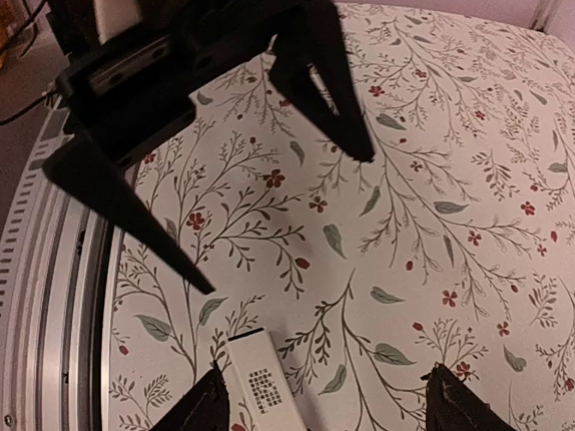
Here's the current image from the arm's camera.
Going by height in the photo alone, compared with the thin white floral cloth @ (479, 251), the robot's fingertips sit lower.
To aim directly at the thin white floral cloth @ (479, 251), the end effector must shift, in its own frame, down.
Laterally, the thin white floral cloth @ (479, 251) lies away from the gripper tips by 14 cm to the right.
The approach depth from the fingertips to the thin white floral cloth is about 17 cm.
